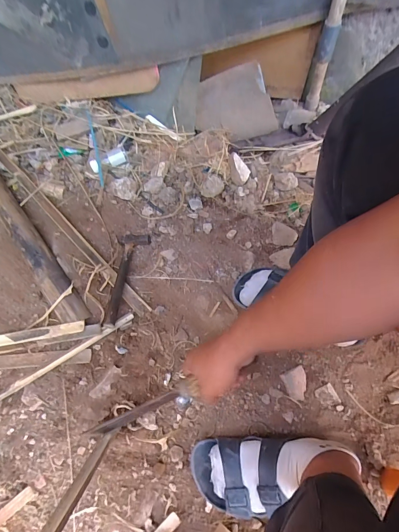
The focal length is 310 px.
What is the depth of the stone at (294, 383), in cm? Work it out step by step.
Endpoints: (289, 370), (303, 400)
True size ≈ 6.4 cm
Apparent size = √((303 − 289)² + (400 − 370)²) = 33 px
Depth = focal length × true size / apparent size = 310 × 6.4 / 33 = 60.1 cm
